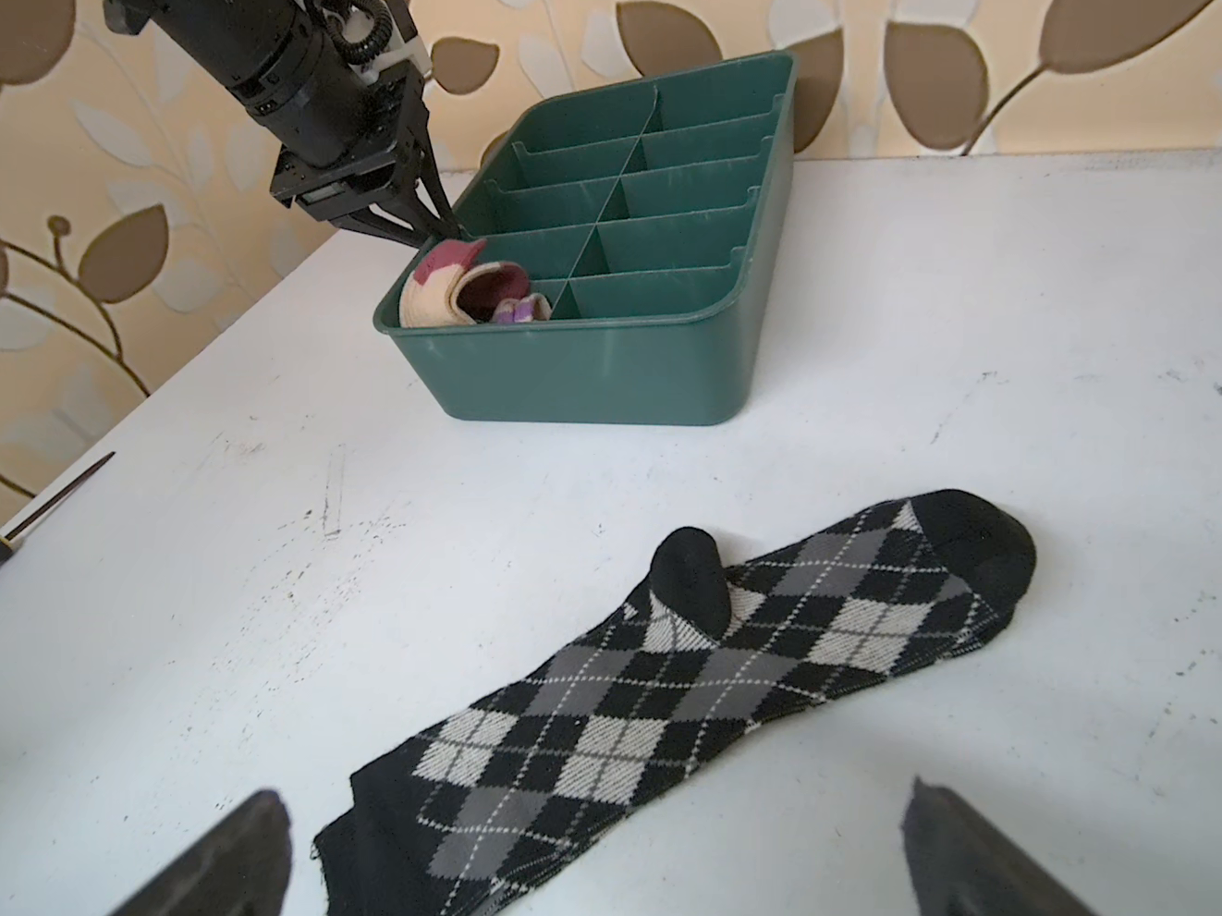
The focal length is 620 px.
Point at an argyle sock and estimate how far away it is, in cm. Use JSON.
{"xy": [723, 651], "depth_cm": 26.9}
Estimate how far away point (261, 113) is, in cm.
33.3
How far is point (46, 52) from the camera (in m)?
0.547
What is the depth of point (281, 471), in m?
0.464
